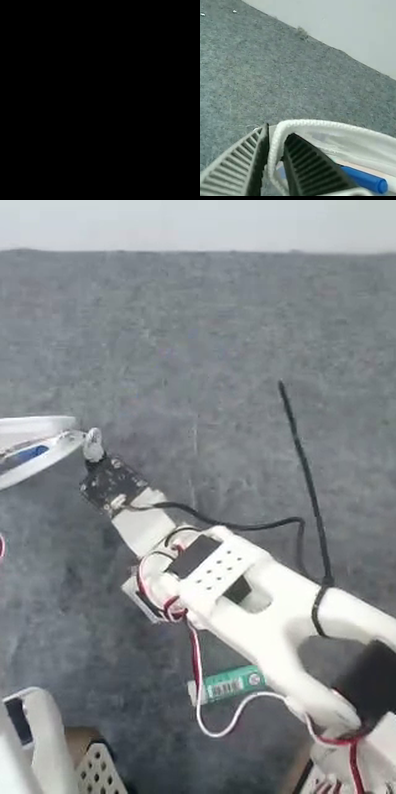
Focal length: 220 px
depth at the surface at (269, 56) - 38.8 centimeters.
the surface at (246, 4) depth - 47.0 centimeters.
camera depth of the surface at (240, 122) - 29.9 centimeters.
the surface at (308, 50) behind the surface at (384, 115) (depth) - 6.3 centimeters.
